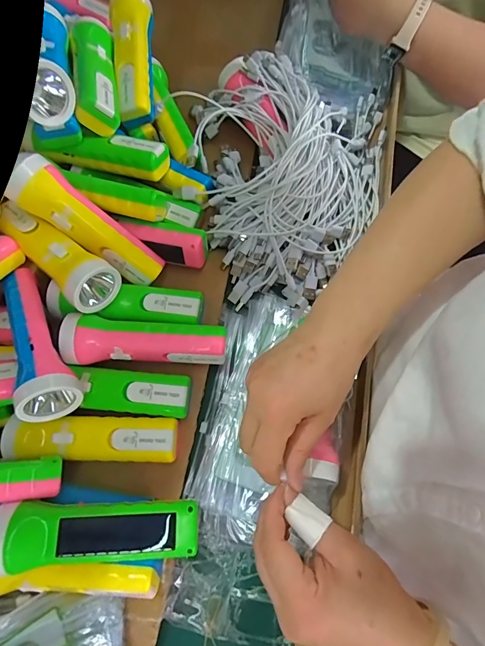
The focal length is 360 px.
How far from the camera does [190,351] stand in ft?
1.212

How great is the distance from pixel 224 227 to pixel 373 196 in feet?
0.649

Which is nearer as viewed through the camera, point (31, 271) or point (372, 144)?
point (31, 271)

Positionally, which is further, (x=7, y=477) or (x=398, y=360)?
(x=398, y=360)

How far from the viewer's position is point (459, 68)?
44.3cm

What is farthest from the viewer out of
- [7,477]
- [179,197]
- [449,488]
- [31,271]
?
[179,197]

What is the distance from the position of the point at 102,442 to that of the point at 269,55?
48.2 cm

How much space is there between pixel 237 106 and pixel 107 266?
260mm

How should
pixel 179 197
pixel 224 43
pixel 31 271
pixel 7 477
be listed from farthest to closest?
pixel 224 43, pixel 179 197, pixel 31 271, pixel 7 477

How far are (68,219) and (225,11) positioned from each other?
42.1 centimetres

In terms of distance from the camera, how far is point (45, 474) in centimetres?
31.3

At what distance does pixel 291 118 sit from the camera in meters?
0.449

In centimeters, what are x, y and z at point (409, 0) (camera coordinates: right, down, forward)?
(19.3, -37.2, 42.1)

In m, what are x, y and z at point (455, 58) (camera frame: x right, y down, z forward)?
(0.253, -0.315, 0.435)

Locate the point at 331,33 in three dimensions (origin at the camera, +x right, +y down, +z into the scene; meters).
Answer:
(0.126, -0.410, 0.516)

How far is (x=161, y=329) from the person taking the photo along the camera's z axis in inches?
14.41

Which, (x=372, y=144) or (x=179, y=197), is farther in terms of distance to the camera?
(x=372, y=144)

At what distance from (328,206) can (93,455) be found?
1.229ft

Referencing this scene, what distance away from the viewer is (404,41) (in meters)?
0.423

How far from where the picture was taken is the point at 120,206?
0.393 m

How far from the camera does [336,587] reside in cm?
23.3

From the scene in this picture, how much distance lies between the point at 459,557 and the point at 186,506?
21.5cm

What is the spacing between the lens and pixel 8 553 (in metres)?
0.280
